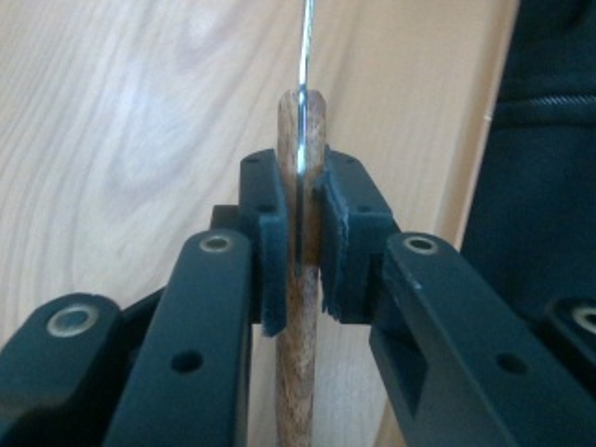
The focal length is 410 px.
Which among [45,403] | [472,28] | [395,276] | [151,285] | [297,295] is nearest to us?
[45,403]

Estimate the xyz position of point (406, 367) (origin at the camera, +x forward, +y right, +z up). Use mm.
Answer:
(82, 22, -29)

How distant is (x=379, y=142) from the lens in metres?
0.196

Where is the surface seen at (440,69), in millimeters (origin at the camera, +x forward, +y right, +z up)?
(209, 71, 78)

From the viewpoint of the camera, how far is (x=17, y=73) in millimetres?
162

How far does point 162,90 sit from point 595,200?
0.653 ft

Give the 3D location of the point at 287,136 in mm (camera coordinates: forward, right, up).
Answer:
(105, -3, 23)

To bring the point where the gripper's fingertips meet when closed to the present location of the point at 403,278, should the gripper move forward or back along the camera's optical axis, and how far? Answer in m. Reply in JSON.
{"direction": "back", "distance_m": 0.033}

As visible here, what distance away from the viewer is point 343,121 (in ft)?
0.633

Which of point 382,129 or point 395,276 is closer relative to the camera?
point 395,276

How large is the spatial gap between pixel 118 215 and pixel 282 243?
0.345ft

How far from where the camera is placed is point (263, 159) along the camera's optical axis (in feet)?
0.374

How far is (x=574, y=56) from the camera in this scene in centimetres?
20.4

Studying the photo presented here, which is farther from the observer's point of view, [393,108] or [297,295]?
[393,108]

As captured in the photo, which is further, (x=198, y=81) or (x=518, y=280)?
(x=518, y=280)

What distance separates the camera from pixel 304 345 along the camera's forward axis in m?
0.107

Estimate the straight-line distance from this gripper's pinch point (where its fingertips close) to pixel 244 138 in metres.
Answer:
0.083

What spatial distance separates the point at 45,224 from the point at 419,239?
147mm

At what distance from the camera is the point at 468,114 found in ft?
0.682

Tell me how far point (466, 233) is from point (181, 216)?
0.140 meters

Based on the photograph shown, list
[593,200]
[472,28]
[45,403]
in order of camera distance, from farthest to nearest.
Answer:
[472,28]
[593,200]
[45,403]

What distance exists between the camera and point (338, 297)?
0.094 m

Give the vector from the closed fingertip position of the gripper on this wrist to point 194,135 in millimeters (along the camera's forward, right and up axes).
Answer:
(68, -42, 35)

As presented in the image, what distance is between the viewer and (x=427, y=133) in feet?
0.665

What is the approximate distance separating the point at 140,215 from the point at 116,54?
7.3cm

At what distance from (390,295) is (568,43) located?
19.5 centimetres

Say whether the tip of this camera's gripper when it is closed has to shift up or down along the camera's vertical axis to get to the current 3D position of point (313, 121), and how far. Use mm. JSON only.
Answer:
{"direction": "up", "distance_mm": 21}
